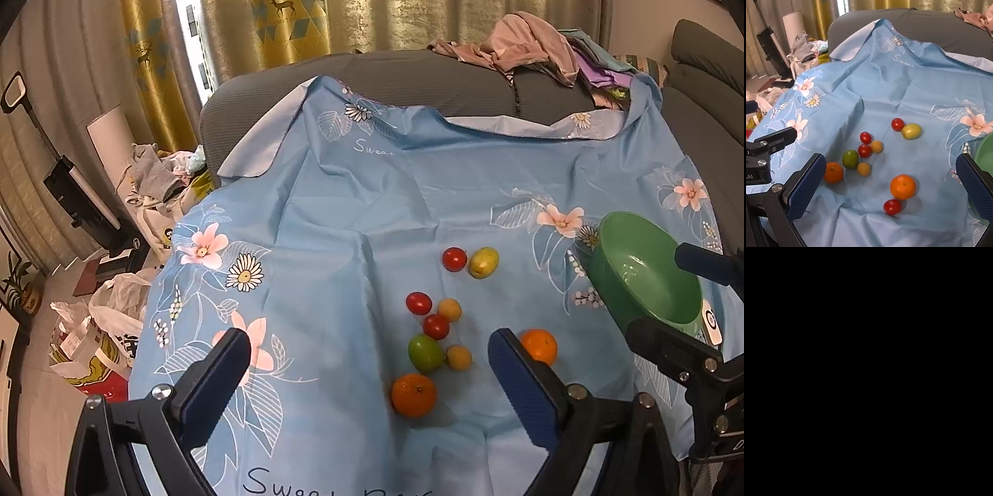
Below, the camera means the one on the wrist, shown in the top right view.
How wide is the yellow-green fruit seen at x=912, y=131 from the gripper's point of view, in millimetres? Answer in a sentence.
A gripper closing on the yellow-green fruit seen at x=912, y=131 needs an opening of about 46 mm.
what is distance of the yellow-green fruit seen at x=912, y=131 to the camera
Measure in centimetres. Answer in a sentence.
The range from the camera to the yellow-green fruit seen at x=912, y=131 is 34 cm.
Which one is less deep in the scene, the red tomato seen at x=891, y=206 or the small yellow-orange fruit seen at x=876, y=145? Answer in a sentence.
The nearer to the camera, of the red tomato seen at x=891, y=206 and the small yellow-orange fruit seen at x=876, y=145, is the red tomato.
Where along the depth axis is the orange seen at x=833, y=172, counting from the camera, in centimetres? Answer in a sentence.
The orange seen at x=833, y=172 is at a depth of 26 cm.
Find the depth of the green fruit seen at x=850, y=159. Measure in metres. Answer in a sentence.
Looking through the camera, the green fruit seen at x=850, y=159 is about 0.29 m away.
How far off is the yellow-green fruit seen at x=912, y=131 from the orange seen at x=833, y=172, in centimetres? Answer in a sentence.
distance from the orange seen at x=833, y=172 to the yellow-green fruit seen at x=912, y=131 is roughly 18 cm
